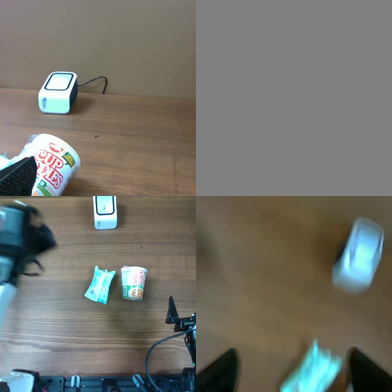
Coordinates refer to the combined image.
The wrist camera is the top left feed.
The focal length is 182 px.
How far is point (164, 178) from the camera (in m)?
0.32
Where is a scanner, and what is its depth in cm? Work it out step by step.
Location: (58, 92)
Endpoints: (38, 92), (77, 92)
Size in the image = 77 - 38 = 39 px
Actual size ≈ 10.6 cm
Depth = focal length · actual size / size in the image = 182 · 10.6 / 39 = 49.5 cm
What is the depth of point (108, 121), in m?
0.48
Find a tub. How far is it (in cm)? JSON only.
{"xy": [49, 164], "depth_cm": 24.1}
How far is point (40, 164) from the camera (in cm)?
23.6
